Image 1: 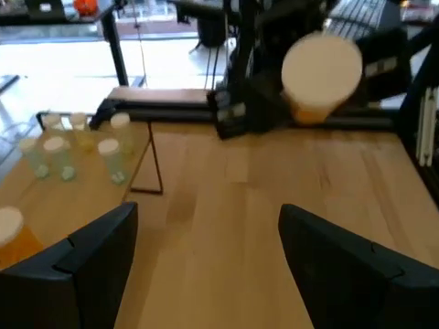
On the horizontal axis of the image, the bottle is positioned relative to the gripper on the left.
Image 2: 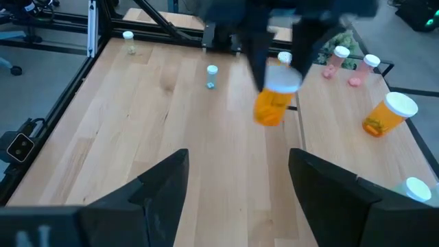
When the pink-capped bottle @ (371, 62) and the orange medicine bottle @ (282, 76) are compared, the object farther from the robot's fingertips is the pink-capped bottle.
